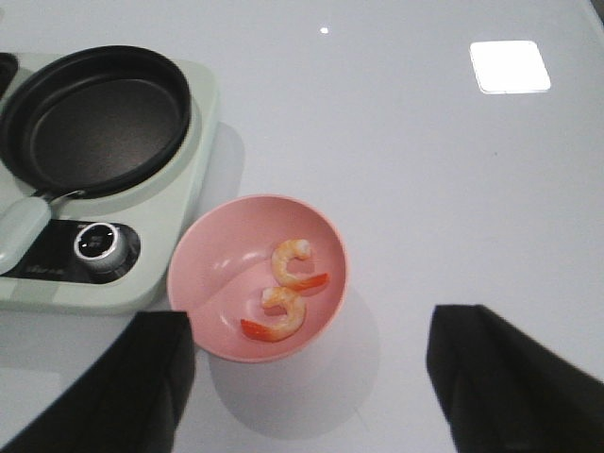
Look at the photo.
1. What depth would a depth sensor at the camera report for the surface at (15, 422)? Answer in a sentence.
The surface at (15, 422) sits about 35.2 cm away.
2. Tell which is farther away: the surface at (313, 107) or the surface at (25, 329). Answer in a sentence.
The farther one is the surface at (313, 107).
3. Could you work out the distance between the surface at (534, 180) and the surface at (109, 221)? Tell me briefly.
About 38.6 cm apart.
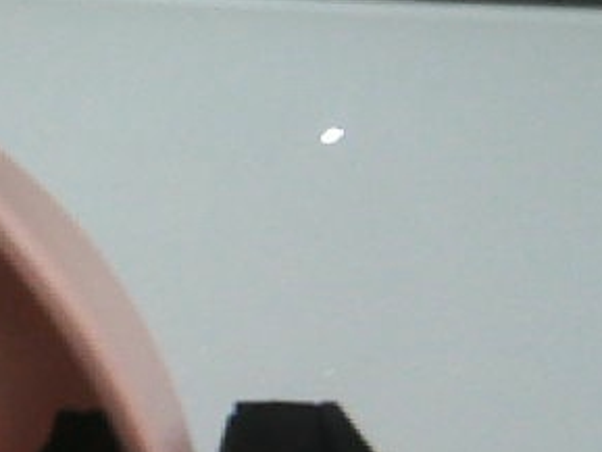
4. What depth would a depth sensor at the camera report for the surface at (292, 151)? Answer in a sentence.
The surface at (292, 151) sits about 44.0 cm away.
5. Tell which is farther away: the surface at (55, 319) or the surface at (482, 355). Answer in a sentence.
The farther one is the surface at (482, 355).
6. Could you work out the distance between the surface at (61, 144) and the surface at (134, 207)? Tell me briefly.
About 5.1 cm apart.
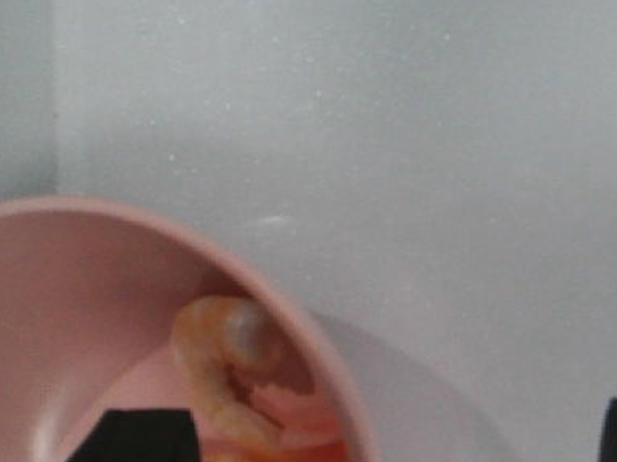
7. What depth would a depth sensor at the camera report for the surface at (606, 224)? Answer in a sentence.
The surface at (606, 224) sits about 18.2 cm away.
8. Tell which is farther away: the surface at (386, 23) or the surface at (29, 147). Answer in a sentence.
The farther one is the surface at (29, 147).
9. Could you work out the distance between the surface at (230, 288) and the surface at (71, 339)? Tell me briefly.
About 5.0 cm apart.
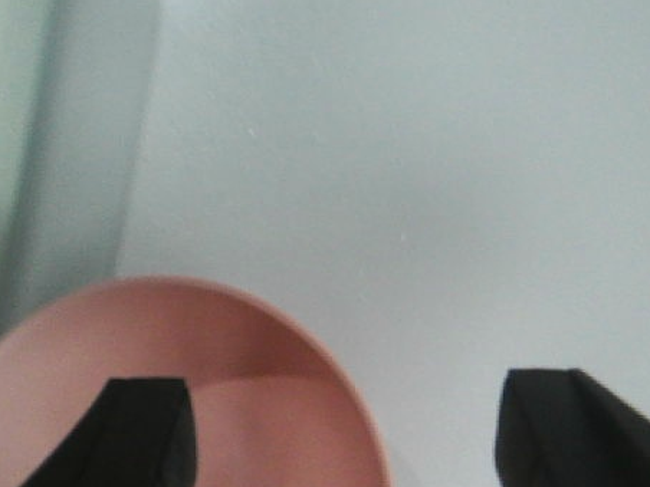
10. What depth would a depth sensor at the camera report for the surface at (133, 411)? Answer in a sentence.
The surface at (133, 411) sits about 9.8 cm away.
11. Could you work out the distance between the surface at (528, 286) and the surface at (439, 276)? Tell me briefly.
About 3.2 cm apart.
